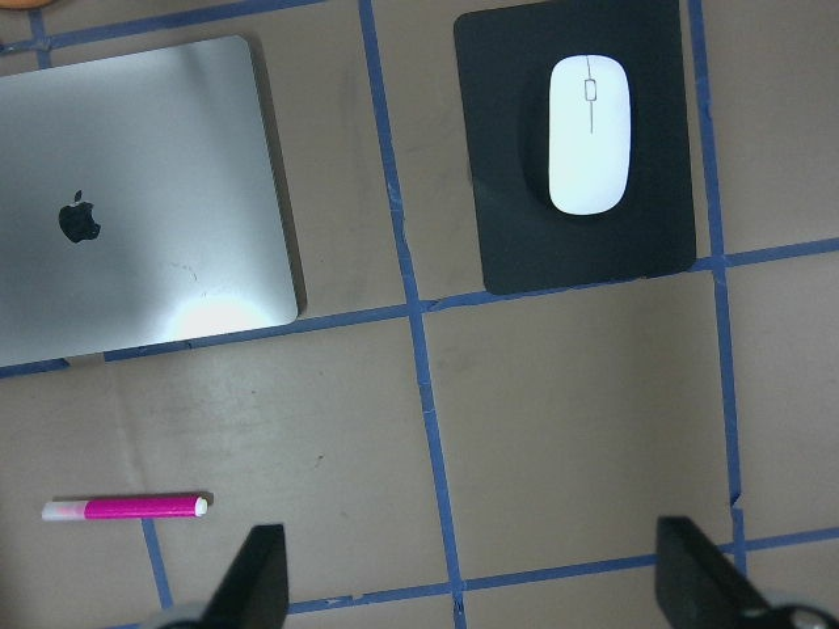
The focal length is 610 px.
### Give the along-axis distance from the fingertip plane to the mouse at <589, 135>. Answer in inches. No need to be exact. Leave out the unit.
12

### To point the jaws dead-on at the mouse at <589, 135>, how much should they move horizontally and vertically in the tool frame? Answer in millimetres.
right: 106, then up: 154

